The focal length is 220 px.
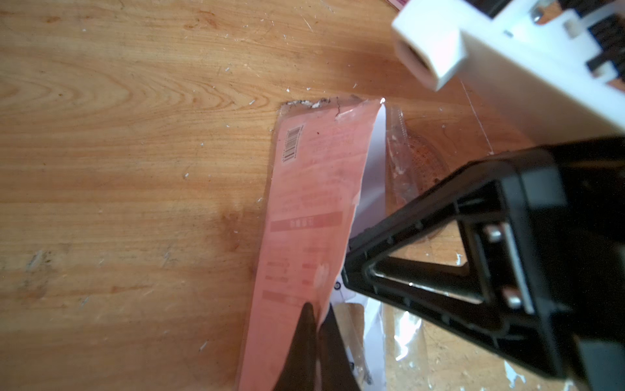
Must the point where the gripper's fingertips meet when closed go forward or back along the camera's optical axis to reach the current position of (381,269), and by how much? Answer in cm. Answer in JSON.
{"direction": "forward", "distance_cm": 2.1}

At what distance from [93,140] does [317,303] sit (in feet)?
0.586

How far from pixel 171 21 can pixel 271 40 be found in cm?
8.6

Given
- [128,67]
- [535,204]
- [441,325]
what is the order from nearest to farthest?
[535,204] → [441,325] → [128,67]

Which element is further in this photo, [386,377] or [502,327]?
[386,377]

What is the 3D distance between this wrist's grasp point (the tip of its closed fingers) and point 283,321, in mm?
31

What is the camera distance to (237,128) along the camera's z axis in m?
0.171

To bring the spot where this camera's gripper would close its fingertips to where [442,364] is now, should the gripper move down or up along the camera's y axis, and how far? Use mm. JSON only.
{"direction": "down", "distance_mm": 58}

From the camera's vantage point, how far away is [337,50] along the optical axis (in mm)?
218

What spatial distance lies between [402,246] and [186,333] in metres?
0.127

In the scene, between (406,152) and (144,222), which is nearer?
(144,222)

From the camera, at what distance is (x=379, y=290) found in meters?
0.110

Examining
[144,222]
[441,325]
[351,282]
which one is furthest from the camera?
[144,222]

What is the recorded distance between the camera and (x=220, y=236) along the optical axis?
5.67 inches

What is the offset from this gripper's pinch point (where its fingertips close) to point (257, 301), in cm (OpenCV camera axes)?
(-3.5, 1.3, 3.7)

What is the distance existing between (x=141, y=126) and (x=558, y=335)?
236 millimetres

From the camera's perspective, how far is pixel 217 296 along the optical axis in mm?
133

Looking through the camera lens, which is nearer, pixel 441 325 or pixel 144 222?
pixel 441 325

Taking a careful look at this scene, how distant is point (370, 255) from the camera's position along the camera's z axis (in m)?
0.108

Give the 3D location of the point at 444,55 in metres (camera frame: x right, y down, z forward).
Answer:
(0.052, -0.050, 0.088)

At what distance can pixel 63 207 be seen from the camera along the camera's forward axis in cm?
13.3

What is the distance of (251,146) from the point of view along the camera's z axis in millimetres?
168

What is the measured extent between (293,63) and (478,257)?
197mm

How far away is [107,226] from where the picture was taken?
13.4cm

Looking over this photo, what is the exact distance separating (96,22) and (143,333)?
0.226m

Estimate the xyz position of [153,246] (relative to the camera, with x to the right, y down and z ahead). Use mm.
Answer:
(-101, 33, 135)

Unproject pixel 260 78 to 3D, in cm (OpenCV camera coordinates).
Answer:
(-4.8, -9.0, 19.0)
